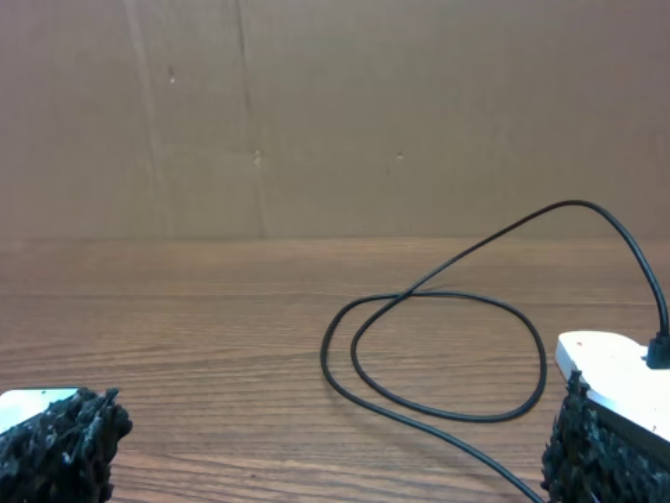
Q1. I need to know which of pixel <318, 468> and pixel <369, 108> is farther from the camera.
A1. pixel <369, 108>

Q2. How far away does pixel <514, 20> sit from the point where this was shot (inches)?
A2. 20.2

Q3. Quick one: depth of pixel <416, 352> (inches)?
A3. 16.1

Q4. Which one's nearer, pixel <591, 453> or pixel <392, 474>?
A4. pixel <591, 453>

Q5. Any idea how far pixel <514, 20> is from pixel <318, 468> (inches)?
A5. 20.1

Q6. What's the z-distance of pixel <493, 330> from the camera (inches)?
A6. 17.1

